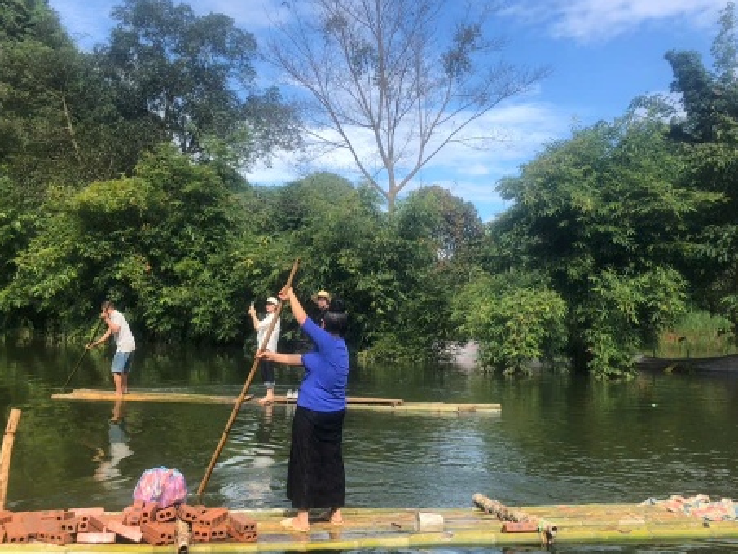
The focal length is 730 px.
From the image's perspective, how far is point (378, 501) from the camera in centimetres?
725

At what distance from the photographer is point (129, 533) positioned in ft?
17.6

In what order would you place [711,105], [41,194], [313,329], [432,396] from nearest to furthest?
[313,329] < [432,396] < [711,105] < [41,194]

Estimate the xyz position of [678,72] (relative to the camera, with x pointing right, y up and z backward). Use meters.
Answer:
(10.94, 7.22, -25.87)

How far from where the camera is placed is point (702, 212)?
2056cm

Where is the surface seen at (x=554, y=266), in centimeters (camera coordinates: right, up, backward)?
(515, 29, -2027)

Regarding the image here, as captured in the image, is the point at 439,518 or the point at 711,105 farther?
the point at 711,105

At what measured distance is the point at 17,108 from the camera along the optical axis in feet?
123

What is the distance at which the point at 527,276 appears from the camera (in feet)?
66.1

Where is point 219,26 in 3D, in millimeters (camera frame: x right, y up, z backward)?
(-7692, 12828, -37674)

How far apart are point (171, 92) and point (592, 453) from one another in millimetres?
32661

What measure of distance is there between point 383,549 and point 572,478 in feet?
11.3

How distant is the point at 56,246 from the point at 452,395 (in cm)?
1668

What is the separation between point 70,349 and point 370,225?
11286 mm

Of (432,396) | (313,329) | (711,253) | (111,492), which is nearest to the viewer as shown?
(313,329)

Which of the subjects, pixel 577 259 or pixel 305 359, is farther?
pixel 577 259

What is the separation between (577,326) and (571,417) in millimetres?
8044

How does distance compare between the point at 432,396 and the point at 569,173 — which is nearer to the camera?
the point at 432,396

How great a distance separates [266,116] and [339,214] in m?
17.7

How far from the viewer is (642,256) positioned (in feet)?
66.0

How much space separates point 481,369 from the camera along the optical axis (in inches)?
839

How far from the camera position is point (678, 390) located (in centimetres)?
1692

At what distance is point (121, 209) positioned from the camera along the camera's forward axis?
2505 cm
